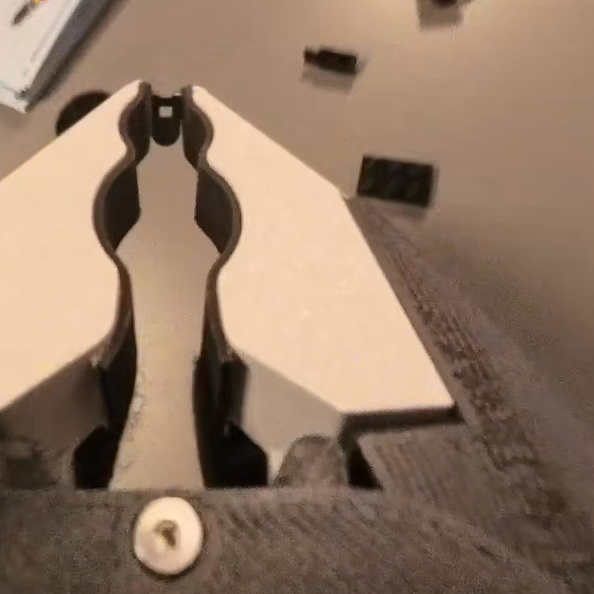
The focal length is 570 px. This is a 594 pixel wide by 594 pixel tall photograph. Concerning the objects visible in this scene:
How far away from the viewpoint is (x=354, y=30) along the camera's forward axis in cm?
23.2

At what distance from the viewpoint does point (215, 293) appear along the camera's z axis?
8.1 cm

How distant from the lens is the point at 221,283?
0.082 meters

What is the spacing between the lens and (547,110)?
8.43 inches

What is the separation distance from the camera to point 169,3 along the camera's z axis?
249 millimetres

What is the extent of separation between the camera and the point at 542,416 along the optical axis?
0.077 m

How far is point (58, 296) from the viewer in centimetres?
7.5
